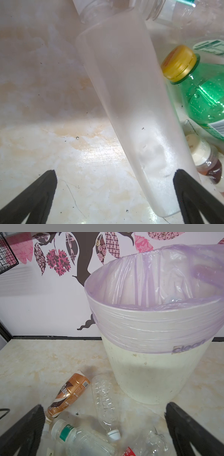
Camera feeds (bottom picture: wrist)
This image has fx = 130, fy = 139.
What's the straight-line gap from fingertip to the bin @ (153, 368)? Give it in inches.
approximately 6.0 inches
